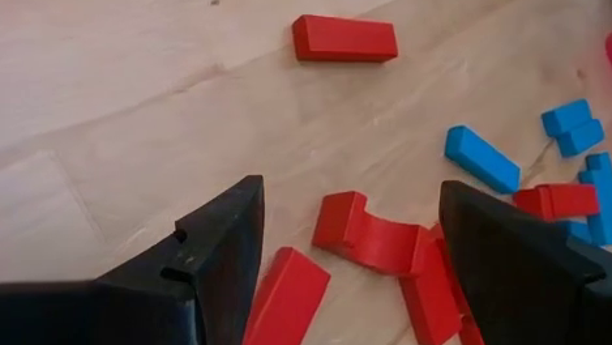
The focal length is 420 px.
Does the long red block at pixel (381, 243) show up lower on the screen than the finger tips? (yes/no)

yes

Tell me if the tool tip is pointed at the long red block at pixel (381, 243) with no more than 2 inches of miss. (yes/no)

no

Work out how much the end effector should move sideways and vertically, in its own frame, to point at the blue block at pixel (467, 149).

right 4.1 inches; down 2.7 inches

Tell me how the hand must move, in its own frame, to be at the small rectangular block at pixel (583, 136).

right 10.4 inches; down 3.9 inches; forward 12.1 inches

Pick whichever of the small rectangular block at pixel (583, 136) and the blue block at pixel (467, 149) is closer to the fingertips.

the blue block

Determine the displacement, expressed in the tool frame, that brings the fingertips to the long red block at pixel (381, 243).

right 1.1 inches; down 3.7 inches; forward 4.5 inches

